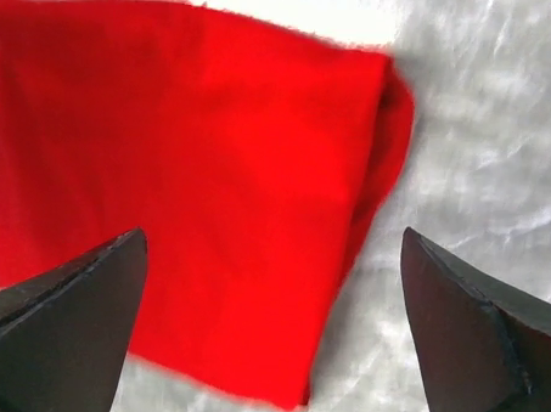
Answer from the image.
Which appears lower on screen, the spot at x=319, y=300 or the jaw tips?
In the shot, the spot at x=319, y=300 appears lower than the jaw tips.
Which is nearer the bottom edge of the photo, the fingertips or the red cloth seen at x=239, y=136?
The fingertips are closer to the bottom edge than the red cloth seen at x=239, y=136.
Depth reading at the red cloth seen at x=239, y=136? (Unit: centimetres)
24.3 cm from the camera.
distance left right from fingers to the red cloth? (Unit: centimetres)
Maybe 2.0 cm left.
